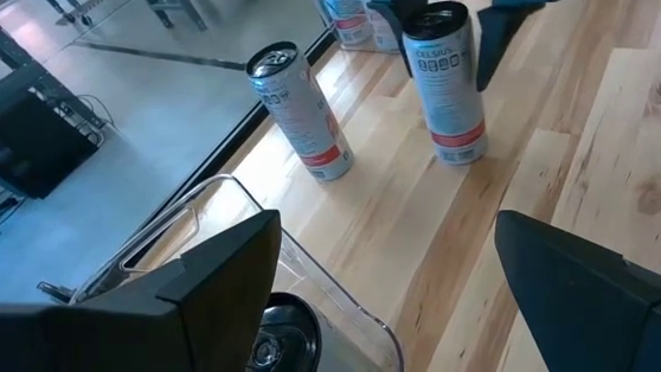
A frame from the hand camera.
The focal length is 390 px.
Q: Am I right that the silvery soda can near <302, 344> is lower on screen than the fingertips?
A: yes
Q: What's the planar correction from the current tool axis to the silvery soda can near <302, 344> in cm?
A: left by 3.5 centimetres; down by 7.8 centimetres
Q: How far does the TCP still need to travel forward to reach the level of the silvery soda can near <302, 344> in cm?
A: 3.5 centimetres
